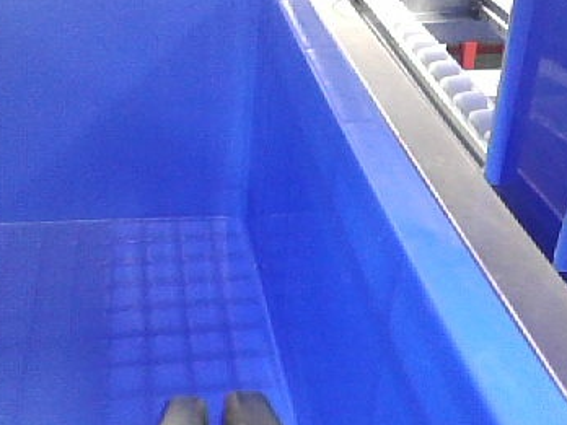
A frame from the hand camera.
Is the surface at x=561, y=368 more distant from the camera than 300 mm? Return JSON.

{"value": true}

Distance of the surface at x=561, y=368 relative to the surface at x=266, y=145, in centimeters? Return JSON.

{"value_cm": 18}

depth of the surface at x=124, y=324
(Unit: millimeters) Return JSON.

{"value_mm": 419}

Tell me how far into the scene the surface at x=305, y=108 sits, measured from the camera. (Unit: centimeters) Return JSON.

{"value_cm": 33}

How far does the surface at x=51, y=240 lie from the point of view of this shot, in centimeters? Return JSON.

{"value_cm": 48}

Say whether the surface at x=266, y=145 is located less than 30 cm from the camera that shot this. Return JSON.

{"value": false}

